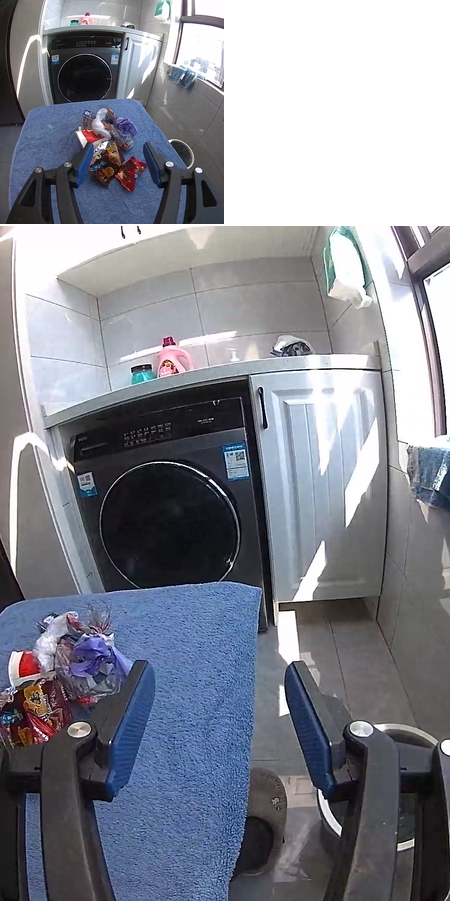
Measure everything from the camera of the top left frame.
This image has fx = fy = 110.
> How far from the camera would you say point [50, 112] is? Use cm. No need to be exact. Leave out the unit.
44
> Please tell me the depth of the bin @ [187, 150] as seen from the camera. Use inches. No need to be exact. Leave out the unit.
22
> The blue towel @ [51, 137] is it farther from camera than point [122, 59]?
Nope
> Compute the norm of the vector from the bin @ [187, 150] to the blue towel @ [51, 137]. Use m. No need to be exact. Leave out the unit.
0.80
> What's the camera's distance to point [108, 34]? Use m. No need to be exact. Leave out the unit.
0.72
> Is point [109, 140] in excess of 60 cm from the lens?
Nope
